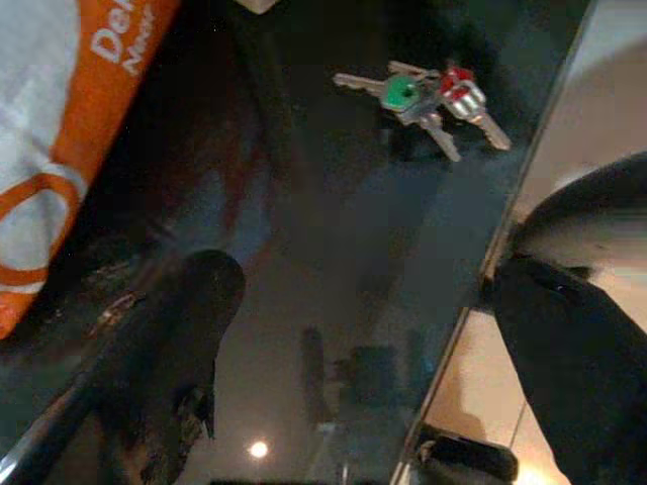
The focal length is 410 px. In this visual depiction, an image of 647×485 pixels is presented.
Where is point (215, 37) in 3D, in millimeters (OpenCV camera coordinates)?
(-73, -134, 265)

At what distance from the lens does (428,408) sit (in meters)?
0.21

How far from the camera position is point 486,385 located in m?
0.82

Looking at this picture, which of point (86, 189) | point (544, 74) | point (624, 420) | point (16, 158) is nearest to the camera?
point (624, 420)

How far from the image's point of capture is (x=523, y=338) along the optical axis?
0.09m

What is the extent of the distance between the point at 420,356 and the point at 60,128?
207 millimetres

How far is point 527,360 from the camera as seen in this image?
0.286ft

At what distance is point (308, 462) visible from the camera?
0.21 metres

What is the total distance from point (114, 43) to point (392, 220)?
0.17 m

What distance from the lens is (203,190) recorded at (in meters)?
0.24

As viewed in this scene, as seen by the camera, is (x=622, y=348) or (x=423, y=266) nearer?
(x=622, y=348)

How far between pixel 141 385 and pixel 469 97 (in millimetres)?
223

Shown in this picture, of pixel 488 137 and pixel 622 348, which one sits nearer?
pixel 622 348

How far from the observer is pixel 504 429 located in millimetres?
799

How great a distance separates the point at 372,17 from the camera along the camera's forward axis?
0.26 metres

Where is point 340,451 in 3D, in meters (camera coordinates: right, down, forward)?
(0.007, 0.106, 0.207)

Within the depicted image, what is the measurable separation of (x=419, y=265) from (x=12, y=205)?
19.6 centimetres

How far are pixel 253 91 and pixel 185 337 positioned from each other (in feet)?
0.70

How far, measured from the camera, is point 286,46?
0.26m

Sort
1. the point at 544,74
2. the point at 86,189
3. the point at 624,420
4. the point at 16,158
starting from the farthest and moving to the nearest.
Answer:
the point at 544,74 > the point at 86,189 > the point at 16,158 > the point at 624,420

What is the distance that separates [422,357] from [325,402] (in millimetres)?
56

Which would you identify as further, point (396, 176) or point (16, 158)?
point (396, 176)

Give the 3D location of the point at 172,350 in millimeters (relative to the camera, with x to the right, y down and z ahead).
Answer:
(-26, 18, 68)
